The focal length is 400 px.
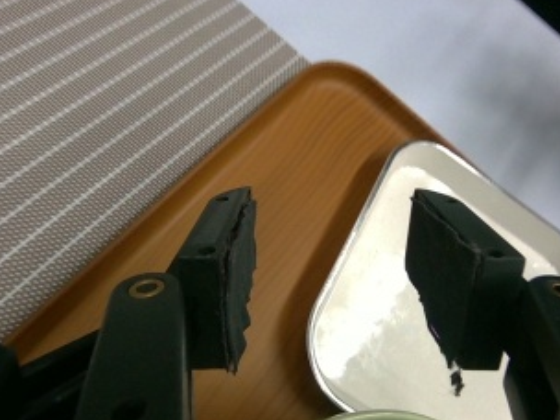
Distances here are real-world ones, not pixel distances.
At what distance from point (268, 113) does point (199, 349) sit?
156mm

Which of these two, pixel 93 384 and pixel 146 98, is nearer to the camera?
pixel 93 384

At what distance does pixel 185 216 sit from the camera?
0.613 feet

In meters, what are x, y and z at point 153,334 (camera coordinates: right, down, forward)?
(-0.019, 0.019, 0.062)

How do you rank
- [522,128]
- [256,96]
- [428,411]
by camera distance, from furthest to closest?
[522,128], [256,96], [428,411]

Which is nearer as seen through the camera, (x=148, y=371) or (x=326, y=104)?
(x=148, y=371)

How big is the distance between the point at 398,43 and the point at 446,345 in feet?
0.834

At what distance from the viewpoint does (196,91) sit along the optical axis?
217 millimetres

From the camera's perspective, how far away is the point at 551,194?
277 mm

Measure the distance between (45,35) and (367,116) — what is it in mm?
179

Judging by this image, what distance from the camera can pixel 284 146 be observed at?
0.715ft

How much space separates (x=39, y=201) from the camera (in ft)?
0.570

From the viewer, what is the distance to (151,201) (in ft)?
0.615

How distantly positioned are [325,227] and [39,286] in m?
0.129

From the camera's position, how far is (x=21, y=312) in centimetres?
15.7

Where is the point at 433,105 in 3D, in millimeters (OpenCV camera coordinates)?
(106, -72, 271)

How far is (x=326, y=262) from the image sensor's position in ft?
0.657

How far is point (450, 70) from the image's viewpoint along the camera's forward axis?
29.0 centimetres

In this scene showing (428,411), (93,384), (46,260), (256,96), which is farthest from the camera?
(256,96)

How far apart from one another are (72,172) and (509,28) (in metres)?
0.357

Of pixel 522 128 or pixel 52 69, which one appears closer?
pixel 52 69

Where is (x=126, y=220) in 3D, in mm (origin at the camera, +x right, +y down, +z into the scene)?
(-69, 4, 181)

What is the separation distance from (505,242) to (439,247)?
1.4 cm
